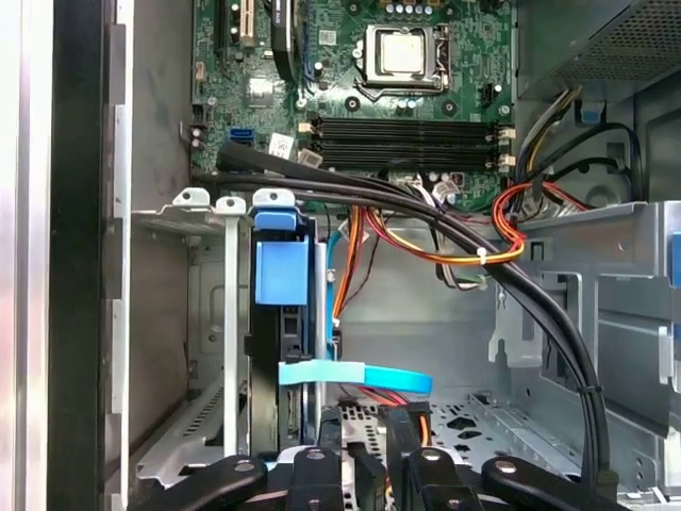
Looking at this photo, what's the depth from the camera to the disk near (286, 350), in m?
0.180 metres
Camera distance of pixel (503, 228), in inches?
11.2 inches
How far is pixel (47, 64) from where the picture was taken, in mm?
155 millimetres
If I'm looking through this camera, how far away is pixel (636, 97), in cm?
33.9 centimetres
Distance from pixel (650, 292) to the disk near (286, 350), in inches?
6.6 inches
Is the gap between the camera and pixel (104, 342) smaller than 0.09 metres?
no
